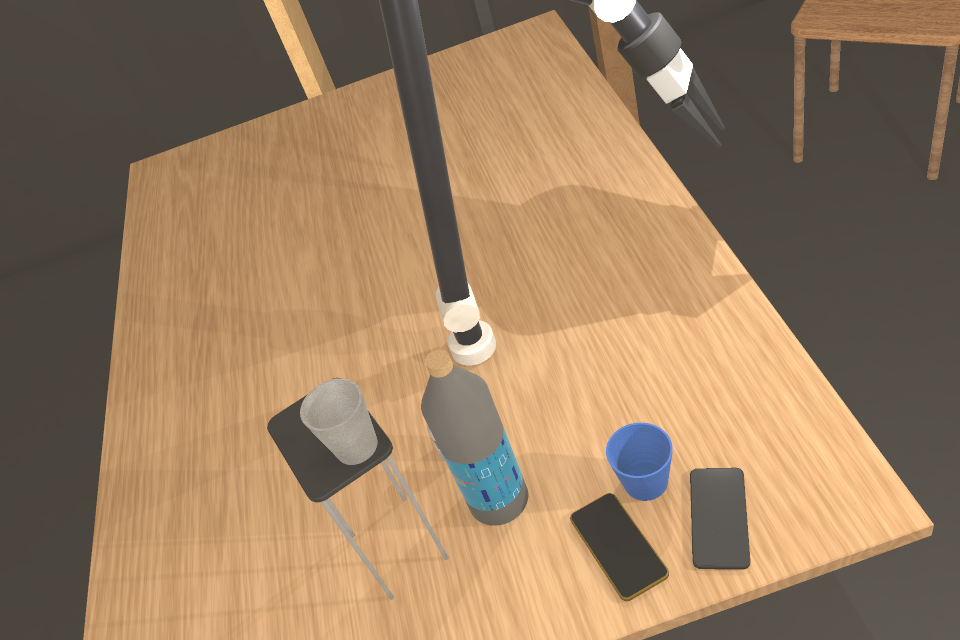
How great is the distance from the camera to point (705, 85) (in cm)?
307.6

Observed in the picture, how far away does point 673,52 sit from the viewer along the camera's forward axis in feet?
3.821

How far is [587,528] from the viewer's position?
1159 millimetres

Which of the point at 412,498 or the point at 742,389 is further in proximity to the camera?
the point at 742,389

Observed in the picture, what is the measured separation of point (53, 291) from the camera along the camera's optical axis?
3.219 m

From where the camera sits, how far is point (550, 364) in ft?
4.529

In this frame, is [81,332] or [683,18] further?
[683,18]

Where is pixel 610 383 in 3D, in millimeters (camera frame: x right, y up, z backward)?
(200, -97, -1325)

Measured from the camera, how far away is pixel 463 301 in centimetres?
133.4

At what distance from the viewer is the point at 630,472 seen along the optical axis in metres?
1.205

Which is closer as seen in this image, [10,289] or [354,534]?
[354,534]

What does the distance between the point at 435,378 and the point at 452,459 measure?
0.135 metres

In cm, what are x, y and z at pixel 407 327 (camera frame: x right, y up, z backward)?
(-12.7, -1.3, -152.0)

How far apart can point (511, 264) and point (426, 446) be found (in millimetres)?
401

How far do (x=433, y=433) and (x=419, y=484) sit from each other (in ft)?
0.770

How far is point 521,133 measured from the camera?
183.5 centimetres

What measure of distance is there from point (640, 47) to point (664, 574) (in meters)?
0.688
